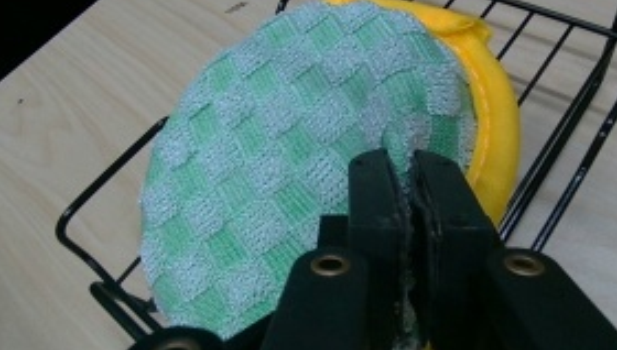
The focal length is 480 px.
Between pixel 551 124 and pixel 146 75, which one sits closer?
pixel 551 124

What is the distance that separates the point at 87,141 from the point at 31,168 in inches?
1.39

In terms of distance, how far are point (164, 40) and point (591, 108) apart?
25.0 centimetres

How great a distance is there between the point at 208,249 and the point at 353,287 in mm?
52

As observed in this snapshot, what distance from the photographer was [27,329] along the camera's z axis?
236 mm

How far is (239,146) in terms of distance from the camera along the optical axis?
116mm

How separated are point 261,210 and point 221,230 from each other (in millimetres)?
11

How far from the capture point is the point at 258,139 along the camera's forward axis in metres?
0.11

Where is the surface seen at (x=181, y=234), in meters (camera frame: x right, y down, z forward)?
(-0.029, 0.014, 0.116)

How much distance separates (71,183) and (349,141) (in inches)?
8.62

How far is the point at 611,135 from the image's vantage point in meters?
0.19

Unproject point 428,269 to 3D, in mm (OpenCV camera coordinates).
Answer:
(20, 15, 77)

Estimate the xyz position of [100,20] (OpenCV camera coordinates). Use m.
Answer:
(-0.144, -0.107, 0.344)

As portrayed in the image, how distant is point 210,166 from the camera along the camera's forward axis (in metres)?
0.12

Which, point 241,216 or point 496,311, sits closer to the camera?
point 496,311

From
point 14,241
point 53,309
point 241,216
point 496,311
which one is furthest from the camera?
point 14,241

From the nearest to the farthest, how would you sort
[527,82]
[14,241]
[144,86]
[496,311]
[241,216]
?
1. [496,311]
2. [241,216]
3. [527,82]
4. [14,241]
5. [144,86]

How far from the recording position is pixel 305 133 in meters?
0.11

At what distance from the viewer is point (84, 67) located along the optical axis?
1.058 feet

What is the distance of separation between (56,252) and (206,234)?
177 millimetres

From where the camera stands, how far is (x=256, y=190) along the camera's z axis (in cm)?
10.9

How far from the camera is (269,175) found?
10.9cm
